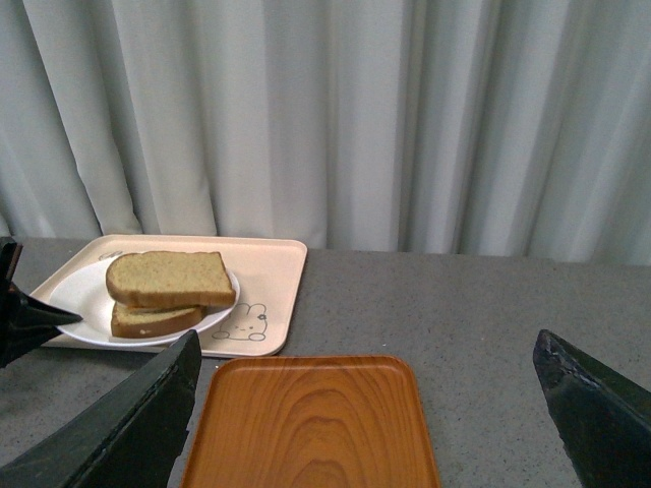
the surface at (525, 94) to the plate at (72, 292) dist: 0.684 meters.
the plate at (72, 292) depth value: 0.553 meters.
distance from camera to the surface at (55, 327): 0.447 meters.
